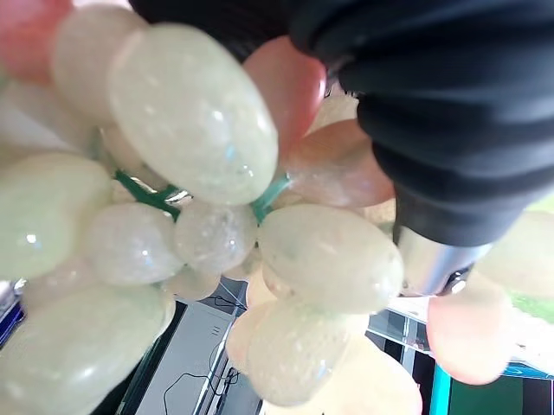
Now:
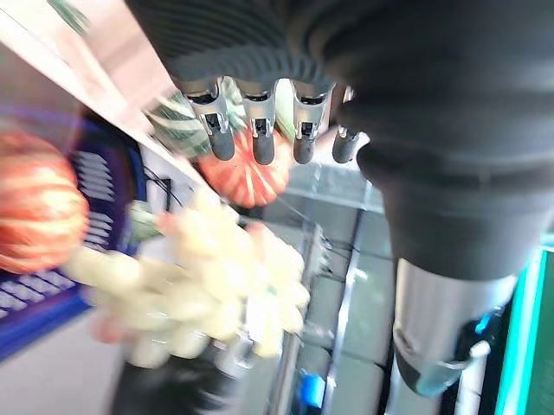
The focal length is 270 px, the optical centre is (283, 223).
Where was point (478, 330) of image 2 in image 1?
on the gripper
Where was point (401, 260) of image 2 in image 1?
on the gripper
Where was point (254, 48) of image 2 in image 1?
moved
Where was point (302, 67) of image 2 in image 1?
moved
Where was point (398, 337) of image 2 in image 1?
on the gripper
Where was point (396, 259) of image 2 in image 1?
on the gripper
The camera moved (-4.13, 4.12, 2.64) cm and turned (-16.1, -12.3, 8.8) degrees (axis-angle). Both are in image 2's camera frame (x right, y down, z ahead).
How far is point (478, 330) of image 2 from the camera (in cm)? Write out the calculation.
Same point in image 1: it moves with the camera, so can't triangulate
Depth ≈ 7.3 cm
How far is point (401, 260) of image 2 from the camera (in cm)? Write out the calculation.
Same point in image 1: it moves with the camera, so can't triangulate
Depth ≈ 7.5 cm
